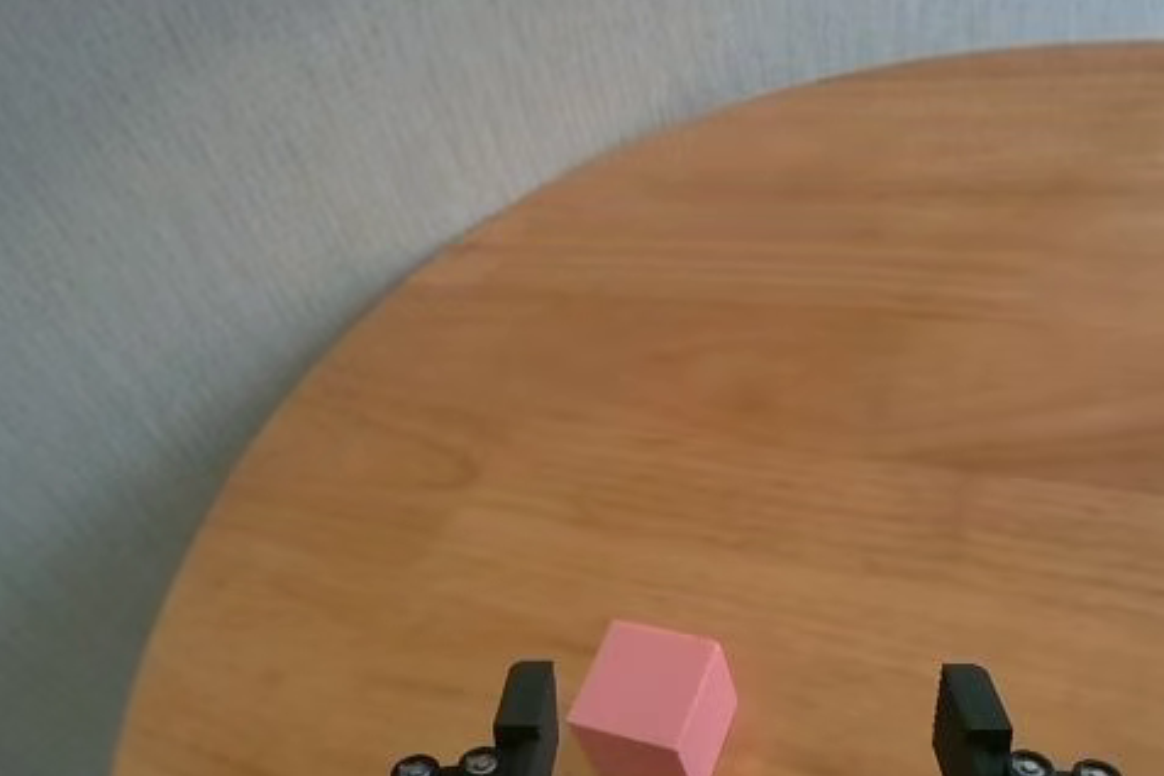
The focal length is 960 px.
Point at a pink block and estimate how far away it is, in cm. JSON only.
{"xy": [655, 708], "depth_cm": 22.9}
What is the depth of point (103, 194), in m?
0.37
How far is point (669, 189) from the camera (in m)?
0.47
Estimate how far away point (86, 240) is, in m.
0.37
